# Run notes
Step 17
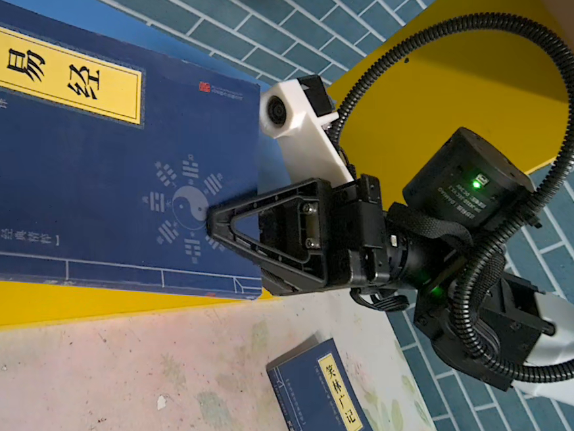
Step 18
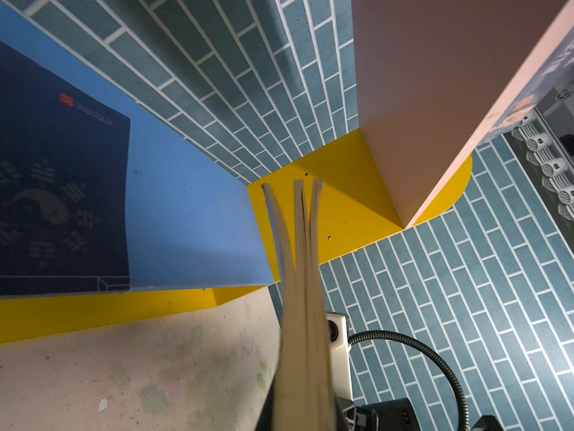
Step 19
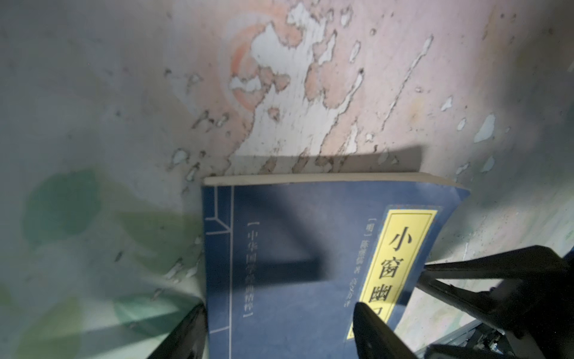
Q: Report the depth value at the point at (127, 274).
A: 73 mm
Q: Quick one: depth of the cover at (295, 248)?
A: 85 mm
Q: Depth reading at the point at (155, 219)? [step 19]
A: 71 mm
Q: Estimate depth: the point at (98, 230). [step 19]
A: 65 mm
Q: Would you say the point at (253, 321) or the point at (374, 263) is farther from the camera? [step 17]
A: the point at (253, 321)
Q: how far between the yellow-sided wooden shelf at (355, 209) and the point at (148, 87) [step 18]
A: 412 mm
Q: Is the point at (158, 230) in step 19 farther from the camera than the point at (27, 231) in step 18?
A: no
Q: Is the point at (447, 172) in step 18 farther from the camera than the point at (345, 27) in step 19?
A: yes
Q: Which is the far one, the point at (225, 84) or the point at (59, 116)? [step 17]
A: the point at (225, 84)
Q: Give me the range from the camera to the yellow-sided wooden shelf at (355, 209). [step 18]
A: 435 mm
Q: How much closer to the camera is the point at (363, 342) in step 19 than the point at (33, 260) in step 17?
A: 98 mm
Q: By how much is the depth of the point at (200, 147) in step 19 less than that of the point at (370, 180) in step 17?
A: 203 mm
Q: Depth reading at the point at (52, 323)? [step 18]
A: 246 mm
